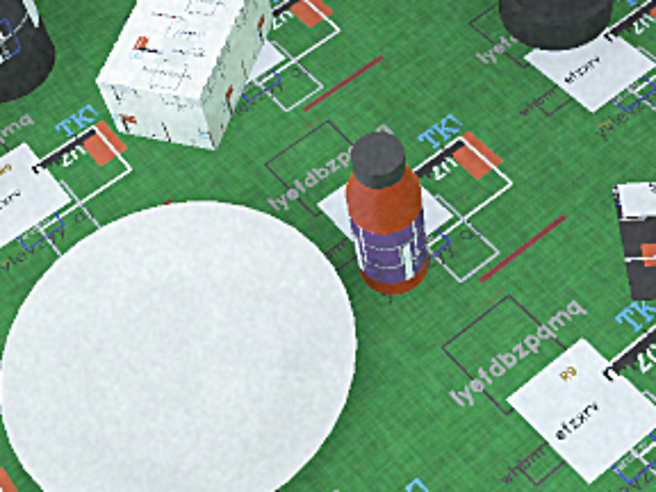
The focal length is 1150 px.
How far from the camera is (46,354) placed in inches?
28.34

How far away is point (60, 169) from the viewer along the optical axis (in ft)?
2.666

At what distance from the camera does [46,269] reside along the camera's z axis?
2.524 feet

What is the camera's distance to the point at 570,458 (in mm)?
657

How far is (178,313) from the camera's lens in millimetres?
735

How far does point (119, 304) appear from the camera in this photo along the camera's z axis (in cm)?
74.3

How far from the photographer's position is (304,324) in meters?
0.712

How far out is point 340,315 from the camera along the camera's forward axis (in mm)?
700
